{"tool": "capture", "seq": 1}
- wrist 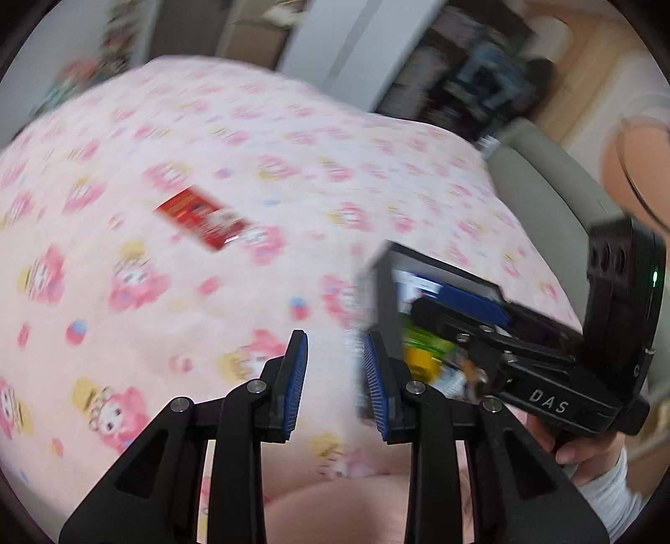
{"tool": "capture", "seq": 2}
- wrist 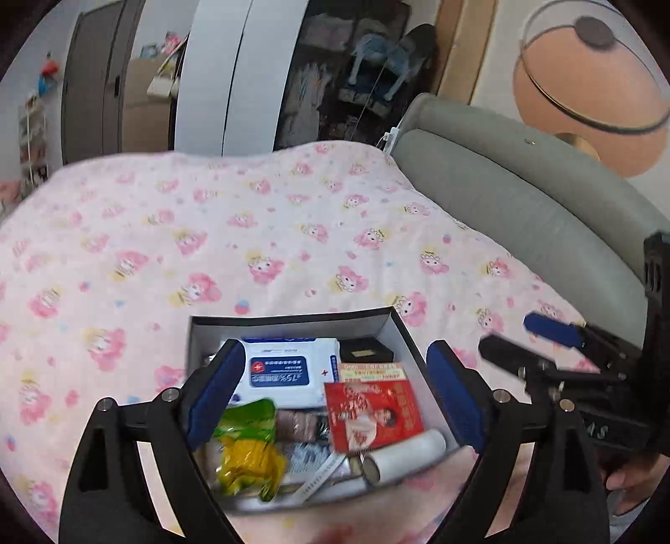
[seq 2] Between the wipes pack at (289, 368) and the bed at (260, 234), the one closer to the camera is the wipes pack.
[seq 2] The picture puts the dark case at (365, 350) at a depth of 373 mm.
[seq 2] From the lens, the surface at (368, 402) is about 293 mm away.
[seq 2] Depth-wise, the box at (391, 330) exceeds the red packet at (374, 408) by 101 mm.
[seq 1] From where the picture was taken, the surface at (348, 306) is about 390 mm away.
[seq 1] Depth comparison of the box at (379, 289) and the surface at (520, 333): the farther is the box at (379, 289).
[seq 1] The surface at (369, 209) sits 563 mm from the camera.
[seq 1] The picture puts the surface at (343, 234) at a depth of 477 mm.
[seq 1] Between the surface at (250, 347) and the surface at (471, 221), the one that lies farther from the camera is the surface at (471, 221).
